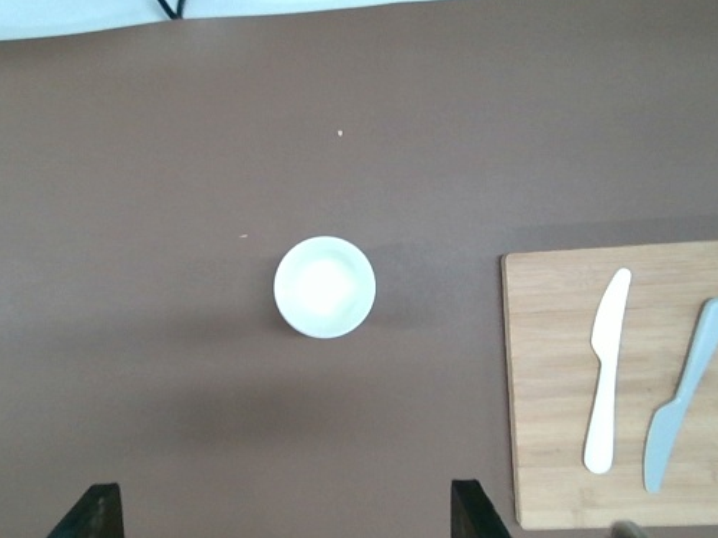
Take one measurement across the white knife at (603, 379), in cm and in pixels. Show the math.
True size ~ 16.9 cm
Endpoints: (594, 472), (614, 274)
Size in pixels = sqrt((614 - 594)**2 + (472 - 274)**2) = 199 px
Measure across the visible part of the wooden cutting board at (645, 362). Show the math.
True size ~ 23.8 cm
Endpoints: (640, 246), (654, 524)
Size in pixels = sqrt((654 - 640)**2 + (524 - 246)**2) = 278 px
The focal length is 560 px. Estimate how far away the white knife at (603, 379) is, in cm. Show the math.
Distance from the camera = focal length * true size / size in pixels = 560 * 16.9 / 199 = 47.6 cm
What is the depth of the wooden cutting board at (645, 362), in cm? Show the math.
Distance from the camera = focal length * true size / size in pixels = 560 * 23.8 / 278 = 47.9 cm
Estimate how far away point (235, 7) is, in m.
0.51
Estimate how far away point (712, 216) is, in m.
0.48
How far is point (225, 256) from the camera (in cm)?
50.8
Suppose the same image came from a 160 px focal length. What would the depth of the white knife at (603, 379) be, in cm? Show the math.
Distance from the camera = focal length * true size / size in pixels = 160 * 16.9 / 199 = 13.6 cm
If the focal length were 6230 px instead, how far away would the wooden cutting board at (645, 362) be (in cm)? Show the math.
Distance from the camera = focal length * true size / size in pixels = 6230 * 23.8 / 278 = 533.4 cm
